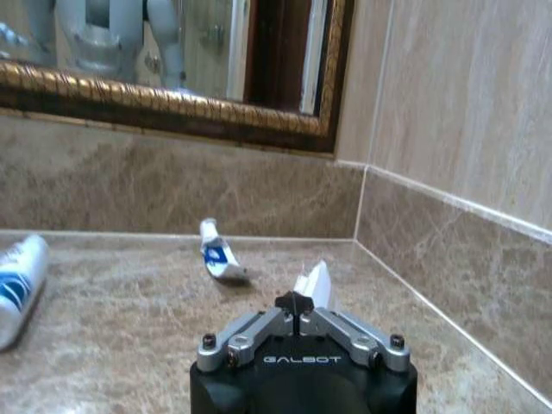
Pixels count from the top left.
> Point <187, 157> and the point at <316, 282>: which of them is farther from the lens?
point <187, 157>
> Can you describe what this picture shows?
A black and silver robot gripper is over a brown marbled counter with a crumpled tube, a white and blue container and something white at its fingertips, below a mirror in an ornate frame.
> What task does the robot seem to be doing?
Tidying up a counter
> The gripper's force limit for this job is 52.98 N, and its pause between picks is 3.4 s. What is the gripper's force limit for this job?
The gripper's force limit is 52.98 N.
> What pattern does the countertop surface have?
Brown marbling with pale veins
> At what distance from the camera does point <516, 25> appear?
33.8 centimetres
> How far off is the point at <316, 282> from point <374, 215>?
29.6 centimetres
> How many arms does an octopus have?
An octopus has eight arms.
